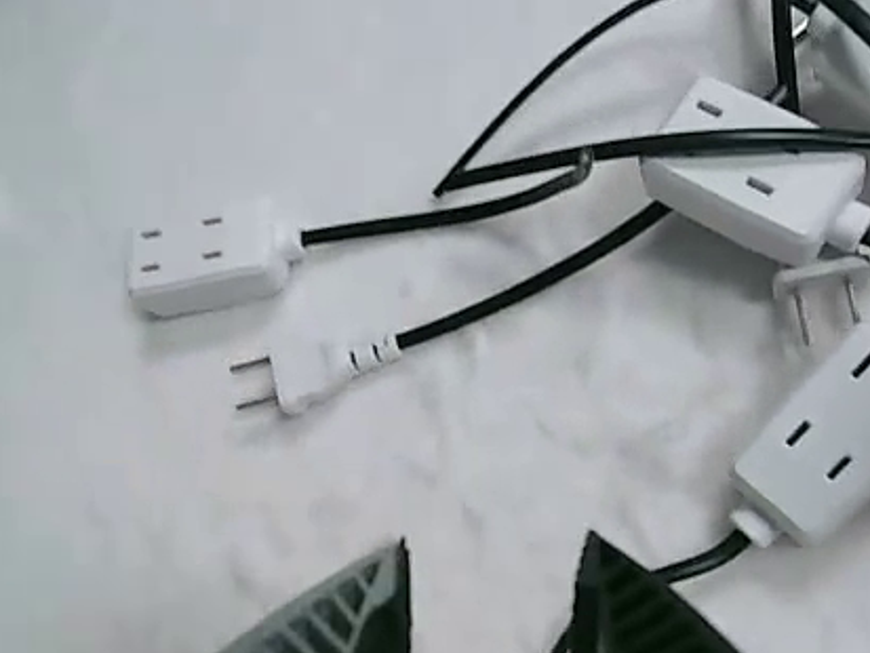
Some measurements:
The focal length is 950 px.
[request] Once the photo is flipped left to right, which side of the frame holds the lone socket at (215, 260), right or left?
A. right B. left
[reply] A
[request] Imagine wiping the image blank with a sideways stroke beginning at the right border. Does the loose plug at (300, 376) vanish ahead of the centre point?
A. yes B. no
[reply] B
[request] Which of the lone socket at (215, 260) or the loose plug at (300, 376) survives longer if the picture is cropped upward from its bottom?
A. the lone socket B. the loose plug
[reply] A
